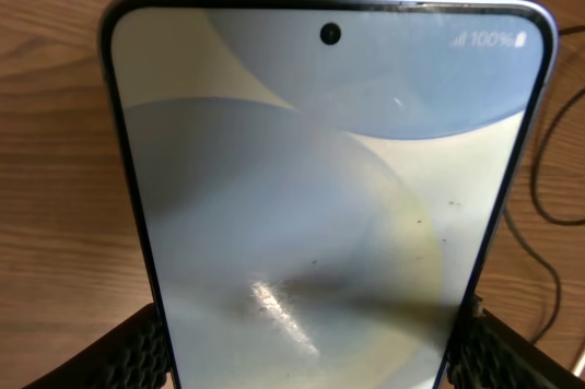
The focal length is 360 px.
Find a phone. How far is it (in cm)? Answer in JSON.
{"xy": [324, 118], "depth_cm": 6.2}
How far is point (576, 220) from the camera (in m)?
0.38
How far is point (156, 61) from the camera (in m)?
0.06
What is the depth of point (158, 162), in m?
0.07
